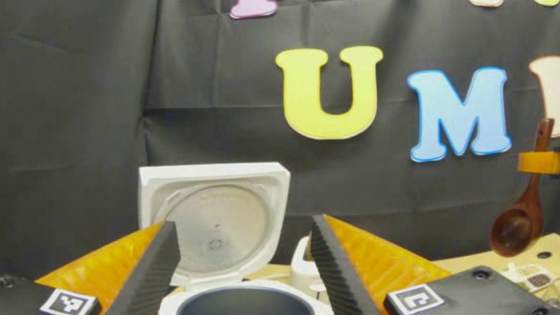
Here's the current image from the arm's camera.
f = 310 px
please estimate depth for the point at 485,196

805 mm

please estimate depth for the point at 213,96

1051 mm

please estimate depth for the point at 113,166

974 mm

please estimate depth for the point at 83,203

841 mm

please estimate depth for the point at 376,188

921 mm

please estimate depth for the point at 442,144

852 mm

